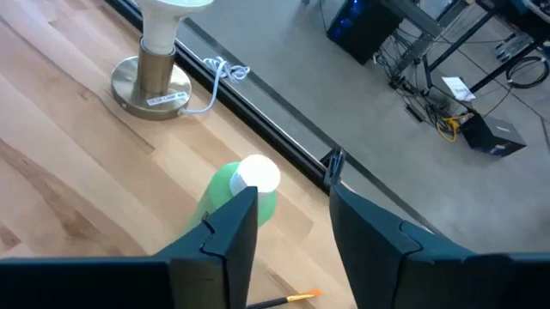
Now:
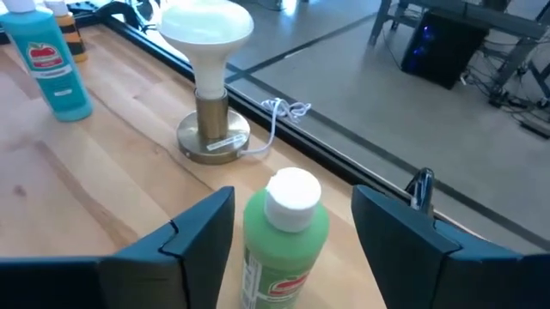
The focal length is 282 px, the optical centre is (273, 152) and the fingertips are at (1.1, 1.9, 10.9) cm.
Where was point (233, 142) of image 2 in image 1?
[174, 99]
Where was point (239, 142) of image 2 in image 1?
[180, 101]
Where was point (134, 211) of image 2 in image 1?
[66, 164]
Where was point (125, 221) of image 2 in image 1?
[55, 173]
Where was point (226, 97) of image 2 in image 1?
[174, 54]
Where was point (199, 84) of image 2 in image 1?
[148, 36]
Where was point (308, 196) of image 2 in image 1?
[272, 181]
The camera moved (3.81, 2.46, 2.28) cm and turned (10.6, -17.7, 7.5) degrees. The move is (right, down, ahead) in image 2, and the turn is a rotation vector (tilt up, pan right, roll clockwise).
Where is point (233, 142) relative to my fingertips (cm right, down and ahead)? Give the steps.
Same point in image 1: (174, 99)
Lens distortion: small
Corrected for the turn = (174, 99) rotated by (-10.6, 17.7, -7.5) degrees = (263, 160)
Parallax in x = 263 - 233 = 30 px
Pixels from centre = 263 - 273 = -10 px
Depth = (focal length * move right - pixels from centre * move ahead) / parallax = (282 * 3.81 - (-10) * 2.28) / 30 = (1074.42 - (-22.8)) / 30 = 1097.22 / 30 = 36.6 cm
Right of the camera = (x - centre x) * depth / focal length = (233 - 273) * 36.6 / 282 = -5.2 cm
Down from the camera = (y - centre y) * depth / focal length = (142 - 152) * 36.6 / 282 = -1.3 cm
Offset = (right, down, depth) - fingertips = (-5.2, -1.3, 36.6) - (1.1, 1.9, 10.9) = (-6.3, -3.2, 25.7) cm
Between the fingers? no
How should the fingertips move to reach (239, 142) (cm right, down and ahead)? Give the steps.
Same point in image 1: (180, 101)
Lens distortion: small
Corrected for the turn = (180, 101) rotated by (-10.6, 17.7, -7.5) degrees = (269, 161)
Parallax in x = 269 - 239 = 30 px
Pixels from centre = 269 - 273 = -4 px
Depth = (focal length * move right - pixels from centre * move ahead) / parallax = (282 * 3.81 - (-4) * 2.28) / 30 = (1074.42 - (-9.12)) / 30 = 1083.54 / 30 = 36.1 cm
Right of the camera = (x - centre x) * depth / focal length = (239 - 273) * 36.1 / 282 = -4.4 cm
Down from the camera = (y - centre y) * depth / focal length = (142 - 152) * 36.1 / 282 = -1.3 cm
Offset = (right, down, depth) - fingertips = (-4.4, -1.3, 36.1) - (1.1, 1.9, 10.9) = (-5.5, -3.2, 25.2) cm
Between the fingers? no
